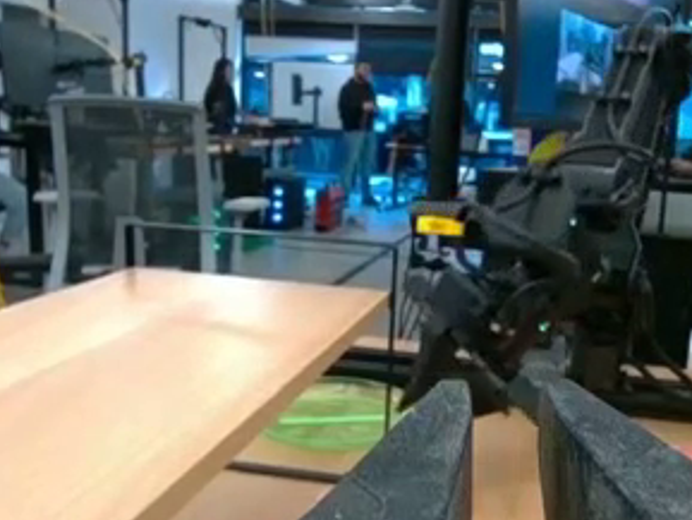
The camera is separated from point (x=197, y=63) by 5.35m.
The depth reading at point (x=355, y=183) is 5.07m.
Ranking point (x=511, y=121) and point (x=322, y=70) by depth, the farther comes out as point (x=322, y=70).
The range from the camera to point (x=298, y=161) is 5.12m.
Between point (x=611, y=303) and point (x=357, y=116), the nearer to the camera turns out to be point (x=611, y=303).
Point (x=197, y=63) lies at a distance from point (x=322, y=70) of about 0.84m.
